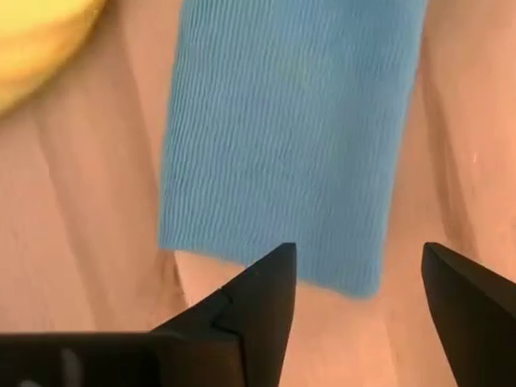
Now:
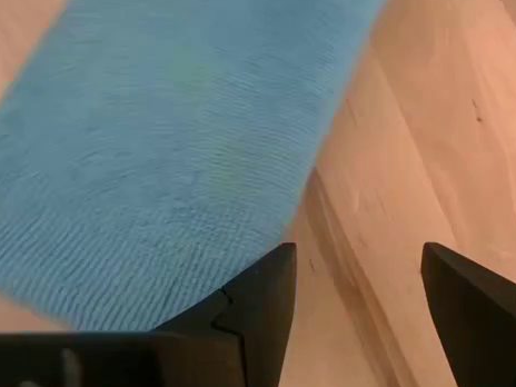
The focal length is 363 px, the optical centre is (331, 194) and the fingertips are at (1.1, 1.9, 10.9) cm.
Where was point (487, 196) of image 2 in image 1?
out of view
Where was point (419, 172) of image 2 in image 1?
out of view
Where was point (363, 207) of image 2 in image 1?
[479, 163]
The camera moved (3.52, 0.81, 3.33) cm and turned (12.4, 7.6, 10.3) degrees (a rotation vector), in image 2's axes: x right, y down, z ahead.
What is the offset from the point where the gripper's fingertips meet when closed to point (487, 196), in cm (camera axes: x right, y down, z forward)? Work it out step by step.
Same point in image 1: out of view, so can't triangulate
Depth by eye ≈ 16.6 cm
Right of the camera = (x - centre x) · depth / focal length = (487 - 331) · 16.6 / 363 = 7.1 cm
Down from the camera = (y - centre y) · depth / focal length = (196 - 194) · 16.6 / 363 = 0.1 cm
Offset = (right, down, depth) - fingertips = (7.1, 0.1, 16.6) - (1.1, 1.9, 10.9) = (6.0, -1.8, 5.7) cm
If I closed now, would that point be between the fingertips? no
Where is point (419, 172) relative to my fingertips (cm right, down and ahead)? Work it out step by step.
Same point in image 1: out of view, so can't triangulate
Depth by eye ≈ 16.1 cm
Right of the camera = (x - centre x) · depth / focal length = (419 - 331) · 16.1 / 363 = 3.9 cm
Down from the camera = (y - centre y) · depth / focal length = (172 - 194) · 16.1 / 363 = -1.0 cm
Offset = (right, down, depth) - fingertips = (3.9, -1.0, 16.1) - (1.1, 1.9, 10.9) = (2.8, -2.9, 5.2) cm
If I closed now, would that point be between the fingertips? no
